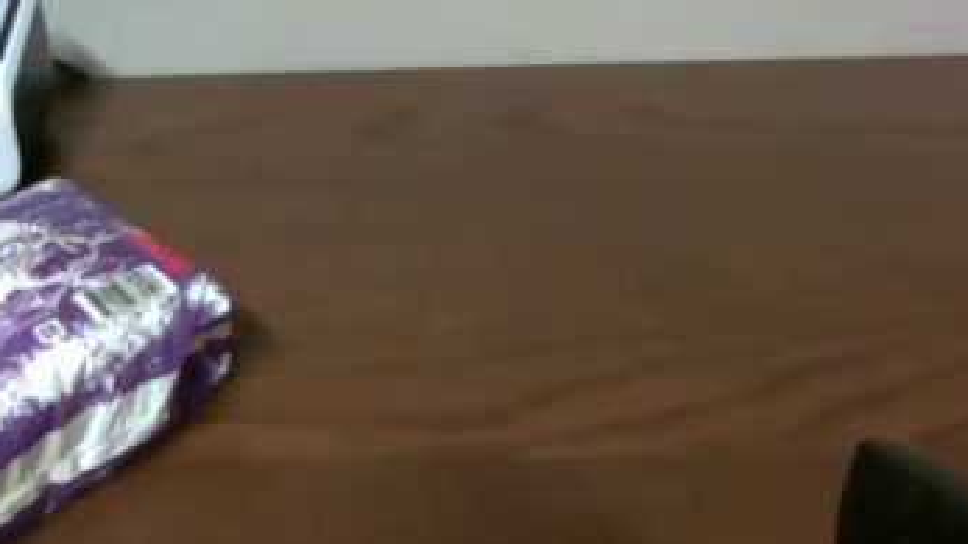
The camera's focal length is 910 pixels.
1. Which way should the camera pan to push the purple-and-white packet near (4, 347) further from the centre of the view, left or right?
right
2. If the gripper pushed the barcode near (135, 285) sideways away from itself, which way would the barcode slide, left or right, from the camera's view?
left
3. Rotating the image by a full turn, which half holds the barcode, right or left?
left
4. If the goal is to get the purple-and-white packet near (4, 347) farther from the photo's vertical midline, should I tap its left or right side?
right
